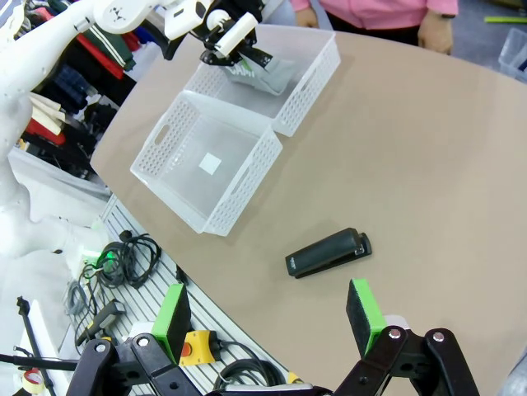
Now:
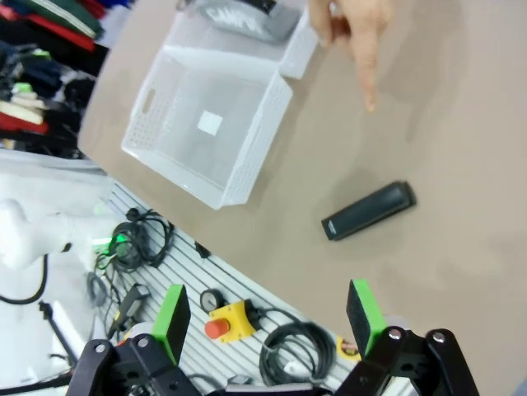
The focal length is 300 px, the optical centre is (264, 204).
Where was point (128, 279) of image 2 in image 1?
[108, 294]
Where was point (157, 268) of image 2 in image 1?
[137, 289]
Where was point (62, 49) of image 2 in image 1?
[94, 71]
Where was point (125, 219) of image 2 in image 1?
[118, 239]
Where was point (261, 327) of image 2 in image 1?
[220, 359]
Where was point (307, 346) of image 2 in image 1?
[261, 382]
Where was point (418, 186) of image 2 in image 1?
[374, 239]
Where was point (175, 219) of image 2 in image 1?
[164, 244]
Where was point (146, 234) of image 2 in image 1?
[133, 257]
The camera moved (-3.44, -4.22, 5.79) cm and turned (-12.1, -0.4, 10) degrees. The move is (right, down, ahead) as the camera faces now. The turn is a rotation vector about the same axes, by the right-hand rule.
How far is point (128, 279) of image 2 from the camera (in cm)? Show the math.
Match in image 1: (108, 294)
Lens distortion: too large to triangulate
Estimated depth ≈ 83.7 cm
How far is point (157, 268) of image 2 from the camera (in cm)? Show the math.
Match in image 1: (137, 289)
Lens distortion: too large to triangulate
Estimated depth ≈ 77.5 cm
